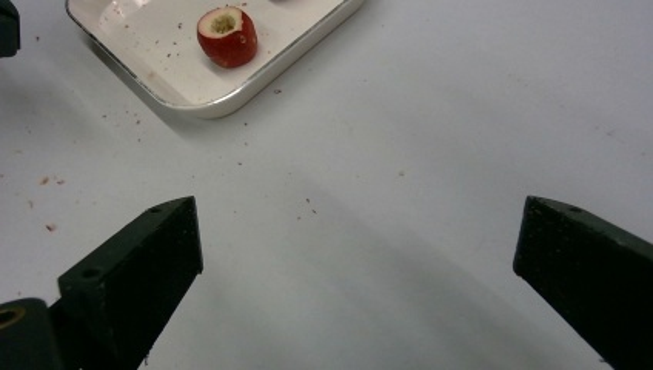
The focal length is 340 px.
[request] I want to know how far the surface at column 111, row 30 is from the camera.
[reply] I'd estimate 21.0 centimetres.
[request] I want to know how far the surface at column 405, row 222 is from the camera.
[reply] I'd estimate 14.3 centimetres.
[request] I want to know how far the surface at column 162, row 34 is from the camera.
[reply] I'd estimate 20.3 centimetres.
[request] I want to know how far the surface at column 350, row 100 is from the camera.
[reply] I'd estimate 17.3 centimetres.
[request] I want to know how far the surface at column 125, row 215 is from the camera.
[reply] I'd estimate 15.7 centimetres.
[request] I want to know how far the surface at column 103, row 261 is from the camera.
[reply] I'd estimate 6.3 centimetres.
